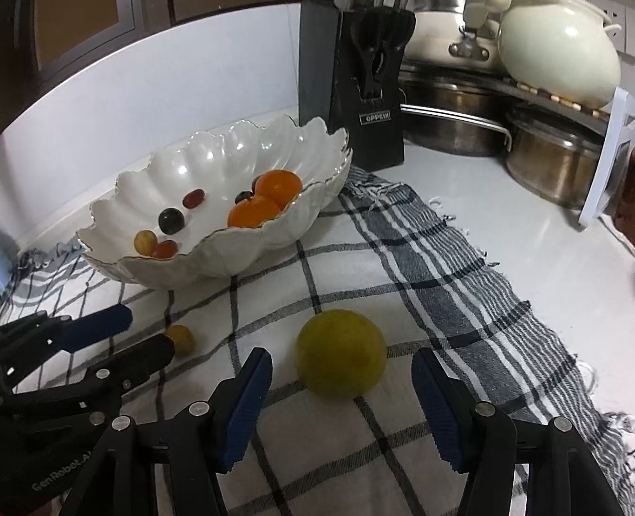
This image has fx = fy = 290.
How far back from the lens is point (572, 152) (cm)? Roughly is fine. 21 centimeters.
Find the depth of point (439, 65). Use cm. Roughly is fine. 30 centimeters.
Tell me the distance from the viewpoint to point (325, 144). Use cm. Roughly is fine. 29 centimeters.
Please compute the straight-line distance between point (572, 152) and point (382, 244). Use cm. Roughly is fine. 25 centimeters.
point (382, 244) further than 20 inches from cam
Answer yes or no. No.
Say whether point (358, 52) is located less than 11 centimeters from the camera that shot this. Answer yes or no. No.
